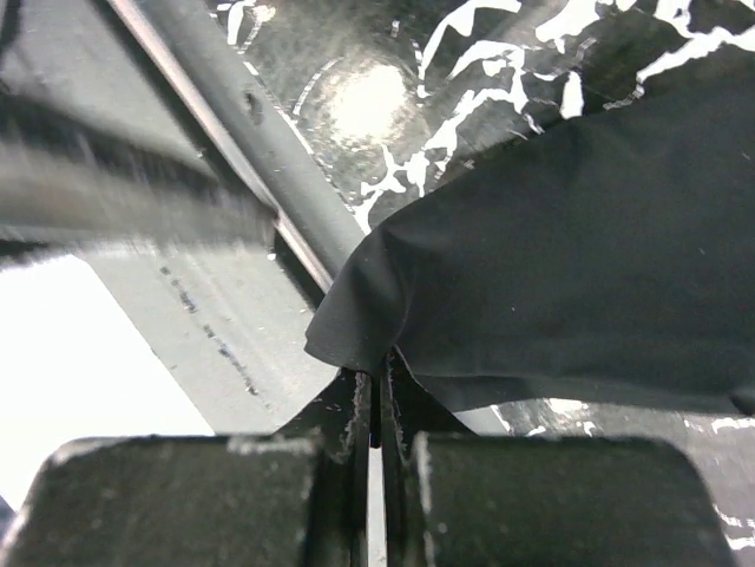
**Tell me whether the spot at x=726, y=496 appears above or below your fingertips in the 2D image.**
Below

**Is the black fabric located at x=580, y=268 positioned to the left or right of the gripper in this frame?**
Right

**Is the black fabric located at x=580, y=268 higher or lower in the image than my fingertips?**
Higher

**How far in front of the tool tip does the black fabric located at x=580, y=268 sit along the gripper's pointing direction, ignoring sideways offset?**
0.008 metres

